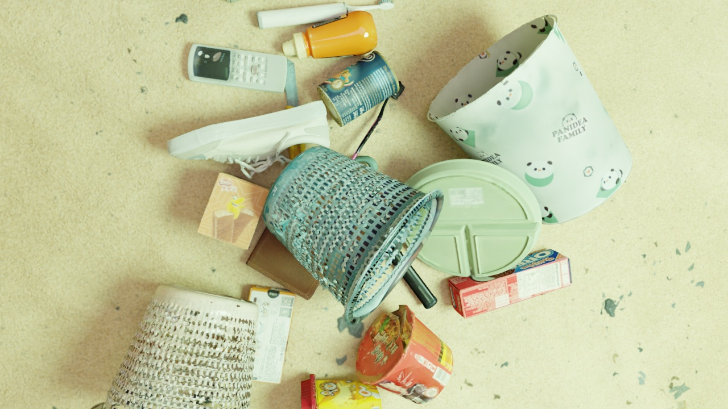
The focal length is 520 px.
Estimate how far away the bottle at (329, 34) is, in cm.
82.0
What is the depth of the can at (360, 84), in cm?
82.4
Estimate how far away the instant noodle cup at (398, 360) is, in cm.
84.6
